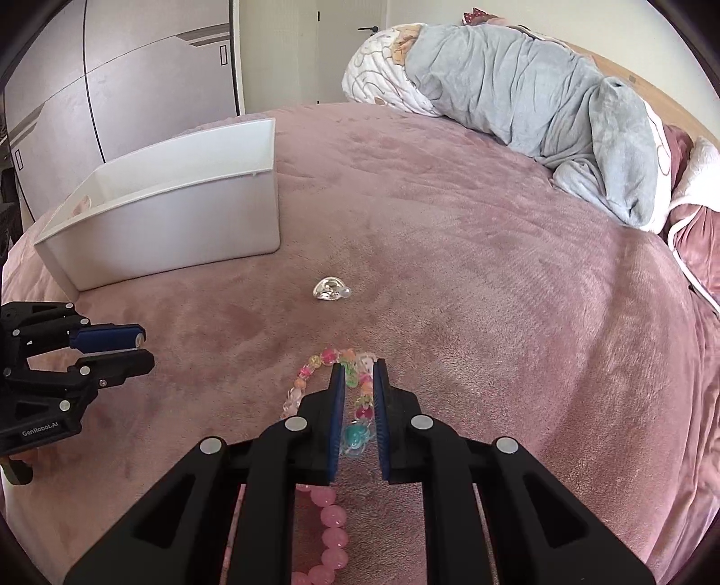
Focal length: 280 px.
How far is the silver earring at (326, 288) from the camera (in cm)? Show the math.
True size ≈ 2.8 cm
Endpoints: (314, 288), (349, 288)
Size in pixels = 349 − 314 = 35 px
Depth = focal length × true size / size in pixels = 280 × 2.8 / 35 = 22.4 cm
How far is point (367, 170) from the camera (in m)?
0.401
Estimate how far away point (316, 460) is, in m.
0.067
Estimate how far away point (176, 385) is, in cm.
15.4
